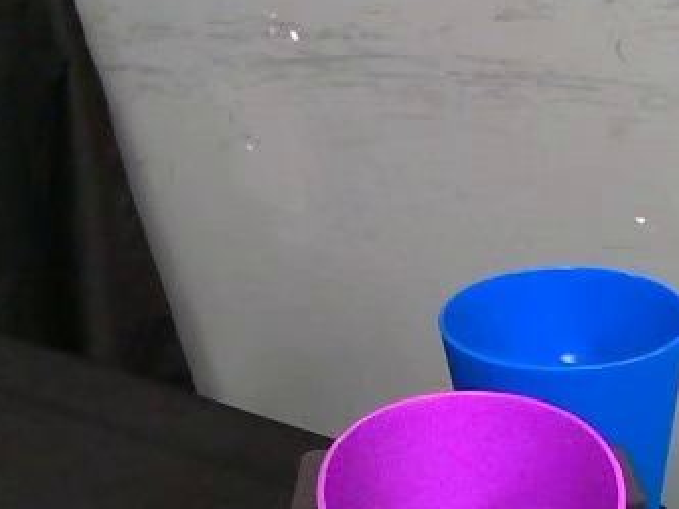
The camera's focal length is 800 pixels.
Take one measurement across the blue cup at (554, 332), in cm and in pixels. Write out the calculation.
Actual span ≈ 6.1 cm
Edge pixels: (478, 282), (676, 412)
Span in pixels = √((676 - 478)² + (412 - 282)²) = 237 px
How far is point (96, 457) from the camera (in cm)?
46.8
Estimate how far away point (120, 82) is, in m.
0.899
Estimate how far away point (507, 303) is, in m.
0.226
